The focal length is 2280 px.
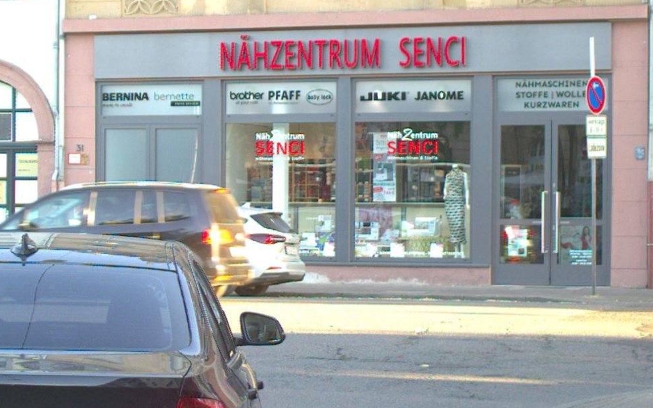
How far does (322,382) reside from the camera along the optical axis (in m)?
19.0

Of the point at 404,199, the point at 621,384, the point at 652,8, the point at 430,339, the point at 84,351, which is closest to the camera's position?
the point at 84,351

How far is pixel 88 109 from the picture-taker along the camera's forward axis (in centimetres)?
4095

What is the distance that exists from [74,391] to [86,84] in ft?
112

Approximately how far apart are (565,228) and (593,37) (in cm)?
316

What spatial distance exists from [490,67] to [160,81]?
6026mm

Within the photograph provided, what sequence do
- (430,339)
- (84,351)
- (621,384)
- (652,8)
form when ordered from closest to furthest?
(84,351)
(621,384)
(430,339)
(652,8)

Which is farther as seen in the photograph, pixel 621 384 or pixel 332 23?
pixel 332 23

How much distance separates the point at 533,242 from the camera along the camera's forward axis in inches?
1518

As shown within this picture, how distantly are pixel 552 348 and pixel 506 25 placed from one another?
1647cm

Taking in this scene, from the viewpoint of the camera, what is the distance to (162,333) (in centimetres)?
776

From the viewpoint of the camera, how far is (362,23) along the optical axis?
39234 mm

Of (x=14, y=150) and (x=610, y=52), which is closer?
(x=610, y=52)

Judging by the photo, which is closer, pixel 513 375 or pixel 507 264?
pixel 513 375

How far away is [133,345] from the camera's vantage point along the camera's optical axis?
753 cm

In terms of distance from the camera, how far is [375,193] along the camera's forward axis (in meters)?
42.4

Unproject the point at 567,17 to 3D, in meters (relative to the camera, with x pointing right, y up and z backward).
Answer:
(3.98, 3.07, -38.07)

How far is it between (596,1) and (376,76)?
13.0 ft

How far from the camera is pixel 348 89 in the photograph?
39672 mm

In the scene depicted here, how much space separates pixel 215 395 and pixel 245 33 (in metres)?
33.0

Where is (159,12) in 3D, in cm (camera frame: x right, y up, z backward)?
(-297, 339, -4067)

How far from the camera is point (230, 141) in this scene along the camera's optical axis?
40.2 metres

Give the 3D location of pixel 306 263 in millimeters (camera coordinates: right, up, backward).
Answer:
(-319, -911, -35409)
